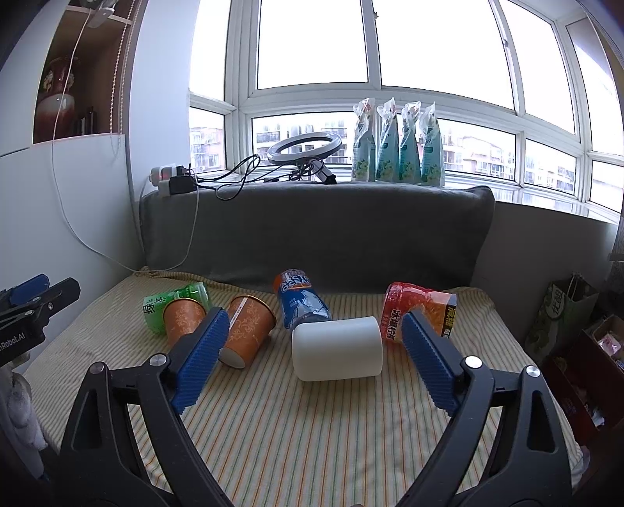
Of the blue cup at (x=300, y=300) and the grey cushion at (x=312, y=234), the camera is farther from the grey cushion.
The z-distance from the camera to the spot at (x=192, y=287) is 0.346 meters.
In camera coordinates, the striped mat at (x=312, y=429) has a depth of 0.191 meters.
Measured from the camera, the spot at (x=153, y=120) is 0.539 meters away.
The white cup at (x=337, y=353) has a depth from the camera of 0.230 meters.
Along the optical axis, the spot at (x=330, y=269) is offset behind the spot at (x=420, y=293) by 0.196 meters.
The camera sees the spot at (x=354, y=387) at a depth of 0.244 meters.
